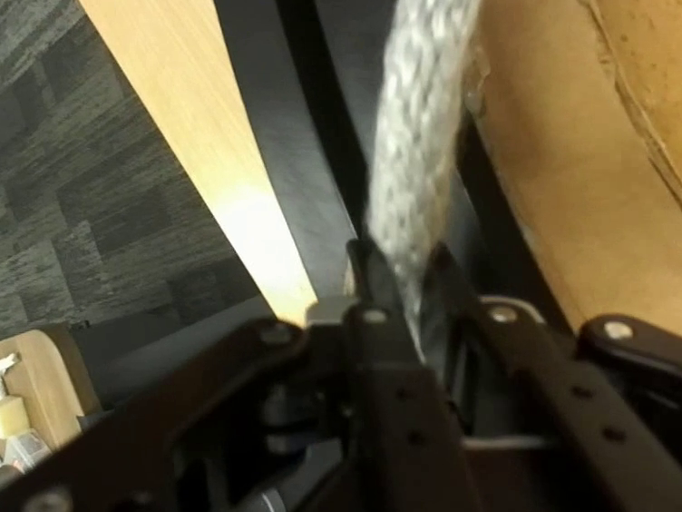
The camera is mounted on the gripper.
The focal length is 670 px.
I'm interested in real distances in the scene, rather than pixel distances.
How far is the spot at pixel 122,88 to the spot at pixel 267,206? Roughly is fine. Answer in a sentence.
The distance is about 1677 mm.
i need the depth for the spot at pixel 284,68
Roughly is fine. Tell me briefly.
Roughly 198 mm.
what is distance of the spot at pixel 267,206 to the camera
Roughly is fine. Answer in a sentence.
The camera is 318 mm from the spot at pixel 267,206.
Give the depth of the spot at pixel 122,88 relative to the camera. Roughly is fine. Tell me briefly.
1830 mm.
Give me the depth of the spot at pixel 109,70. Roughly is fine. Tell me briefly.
Roughly 1849 mm.
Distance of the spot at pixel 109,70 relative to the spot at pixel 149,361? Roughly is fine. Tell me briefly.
Roughly 1122 mm.
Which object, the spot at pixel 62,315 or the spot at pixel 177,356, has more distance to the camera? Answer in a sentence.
The spot at pixel 62,315 lies farther out.
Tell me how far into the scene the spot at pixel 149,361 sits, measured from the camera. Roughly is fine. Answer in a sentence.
The spot at pixel 149,361 sits about 1041 mm away.
